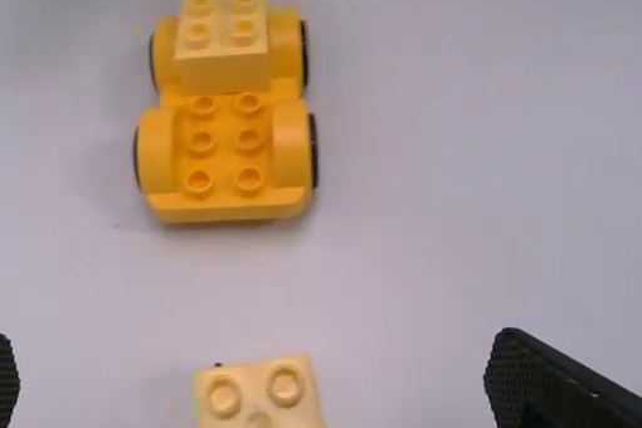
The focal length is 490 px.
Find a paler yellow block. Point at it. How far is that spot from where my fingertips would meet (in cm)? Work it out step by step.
Where the fingertips would meet: pixel (253, 359), depth ≈ 9.5 cm
Paler yellow block: pixel (261, 424), depth ≈ 12.0 cm
Ahead = object depth - fingertip depth = 12.0 - 9.5 = 2.5 cm
Right of the fingertips ≈ 0.2 cm
Down from the fingertips ≈ 2.5 cm
Total distance = sqrt(ahead^2 + right^2 + down^2) = sqrt(2.5^2 + 0.2^2 + 2.5^2) = 3.5 cm
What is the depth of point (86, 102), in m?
0.211
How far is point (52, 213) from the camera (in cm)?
18.2
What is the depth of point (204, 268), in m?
0.166
